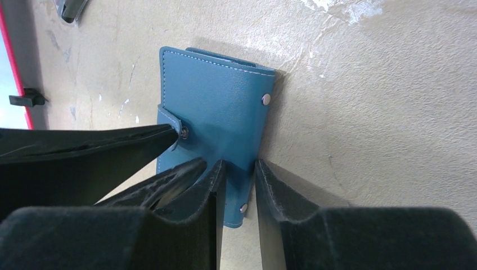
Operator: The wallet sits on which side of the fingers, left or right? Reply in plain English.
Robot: It's left for the wallet.
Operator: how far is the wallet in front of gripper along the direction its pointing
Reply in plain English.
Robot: It's 3 cm.
